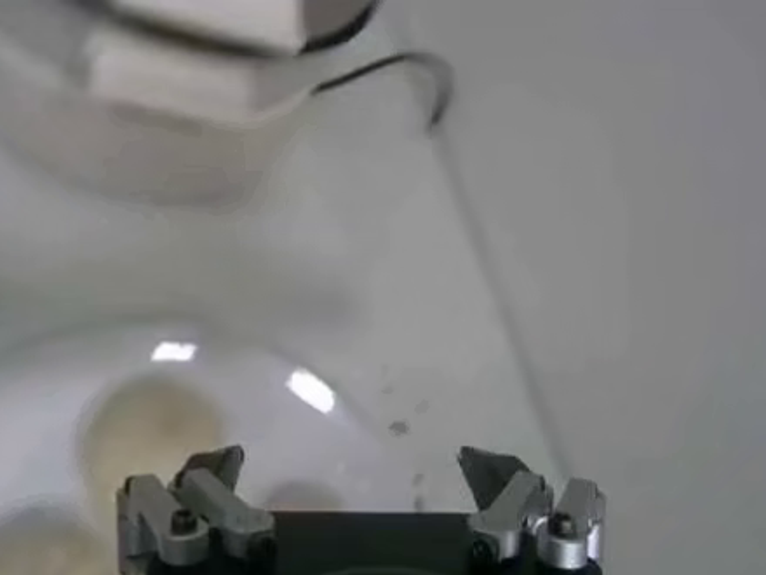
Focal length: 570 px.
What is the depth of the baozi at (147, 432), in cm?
30.7
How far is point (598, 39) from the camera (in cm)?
47.9
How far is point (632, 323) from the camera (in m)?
0.453
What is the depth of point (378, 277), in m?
0.432
